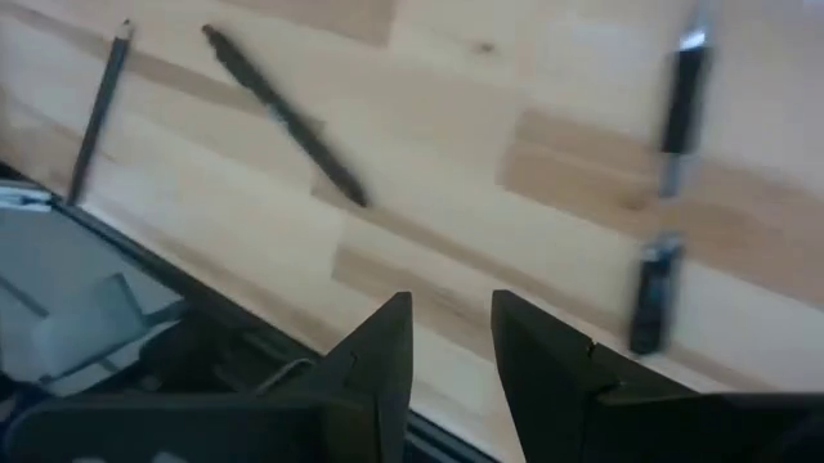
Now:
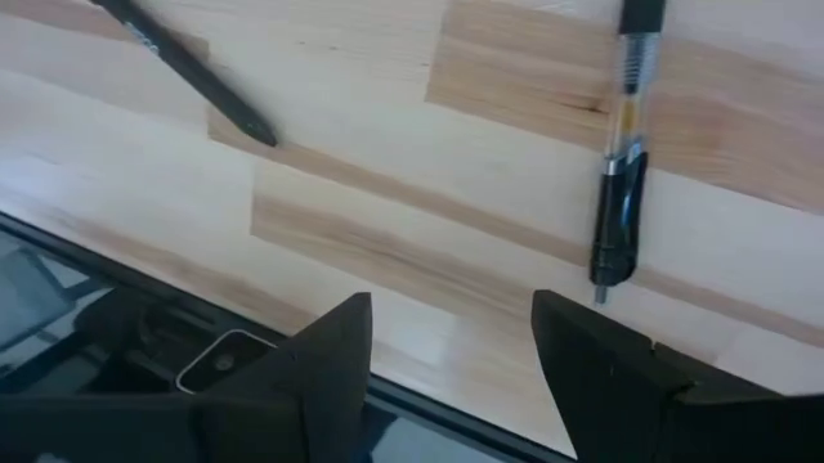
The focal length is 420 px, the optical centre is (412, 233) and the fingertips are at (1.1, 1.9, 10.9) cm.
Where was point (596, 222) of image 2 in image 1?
[637, 301]
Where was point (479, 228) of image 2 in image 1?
[532, 294]
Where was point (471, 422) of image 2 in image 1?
out of view
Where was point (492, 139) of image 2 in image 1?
[548, 221]
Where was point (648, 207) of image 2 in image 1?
[680, 292]
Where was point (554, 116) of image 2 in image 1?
[601, 209]
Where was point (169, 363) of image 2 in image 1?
[243, 379]
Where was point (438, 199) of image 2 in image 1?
[499, 266]
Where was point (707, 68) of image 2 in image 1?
[733, 184]
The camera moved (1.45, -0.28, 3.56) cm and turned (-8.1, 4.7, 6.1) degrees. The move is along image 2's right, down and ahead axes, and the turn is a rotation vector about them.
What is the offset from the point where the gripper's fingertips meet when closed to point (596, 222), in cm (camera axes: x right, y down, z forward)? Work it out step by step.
Same point in image 1: (637, 301)
Lens distortion: small
Without the rotation = (637, 301) rotated by (8.1, -4.7, -6.1) degrees = (595, 218)
Parallax in y = 218 - 222 = -4 px, too small to triangulate
Depth by eye ≈ 15.6 cm
Right of the camera = (x - centre x) × depth / focal length = (596 - 412) × 15.6 / 420 = 6.8 cm
Down from the camera = (y - centre y) × depth / focal length = (222 - 233) × 15.6 / 420 = -0.4 cm
Offset = (right, down, depth) - fingertips = (6.8, -0.4, 15.6) - (1.1, 1.9, 10.9) = (5.7, -2.3, 4.7) cm
Between the fingers? no
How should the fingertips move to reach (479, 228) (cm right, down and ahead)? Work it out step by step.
Same point in image 1: (532, 294)
Lens distortion: small
Without the rotation = (532, 294) rotated by (8.1, -4.7, -6.1) degrees = (497, 223)
Parallax in x = 497 - 479 = 18 px
Pixels from centre = 497 - 412 = 85 px
Depth = (focal length × move right - pixels from centre × move ahead) / parallax = (420 × 1.45 - 85 × 3.56) / 18 = (609 - 302.6) / 18 = 306.4 / 18 = 17.0 cm
Right of the camera = (x - centre x) × depth / focal length = (479 - 412) × 17.0 / 420 = 2.7 cm
Down from the camera = (y - centre y) × depth / focal length = (228 - 233) × 17.0 / 420 = -0.2 cm
Offset = (right, down, depth) - fingertips = (2.7, -0.2, 17.0) - (1.1, 1.9, 10.9) = (1.6, -2.1, 6.1) cm
Between the fingers? no
